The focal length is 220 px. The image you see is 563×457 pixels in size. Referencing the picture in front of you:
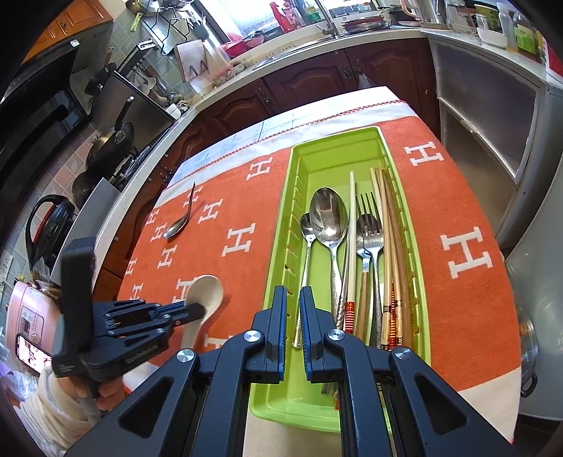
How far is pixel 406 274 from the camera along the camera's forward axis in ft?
0.527

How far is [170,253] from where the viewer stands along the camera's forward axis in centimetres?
35.3

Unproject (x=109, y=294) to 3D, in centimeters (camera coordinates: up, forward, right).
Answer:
(-14.3, 41.4, -48.4)

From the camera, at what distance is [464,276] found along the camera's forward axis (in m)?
0.141

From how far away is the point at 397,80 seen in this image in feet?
2.155

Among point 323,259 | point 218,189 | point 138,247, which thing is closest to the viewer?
point 323,259

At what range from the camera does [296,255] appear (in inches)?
8.43

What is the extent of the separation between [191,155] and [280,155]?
0.634m

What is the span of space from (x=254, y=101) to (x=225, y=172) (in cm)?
62.2

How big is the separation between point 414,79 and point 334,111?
0.676 meters

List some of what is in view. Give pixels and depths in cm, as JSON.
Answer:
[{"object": "lime-green plastic utensil tray", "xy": [299, 165], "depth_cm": 27.1}, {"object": "steel spoon", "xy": [177, 225], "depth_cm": 38.1}]

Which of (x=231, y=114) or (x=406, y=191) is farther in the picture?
(x=231, y=114)

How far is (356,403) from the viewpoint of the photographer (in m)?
0.045

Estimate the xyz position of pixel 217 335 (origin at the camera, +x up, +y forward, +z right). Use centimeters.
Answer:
(-10.7, 21.9, -8.2)

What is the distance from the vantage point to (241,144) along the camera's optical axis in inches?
18.93

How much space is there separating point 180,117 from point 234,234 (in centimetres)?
91.9

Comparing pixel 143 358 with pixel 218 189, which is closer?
pixel 143 358

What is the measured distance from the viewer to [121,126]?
557 mm
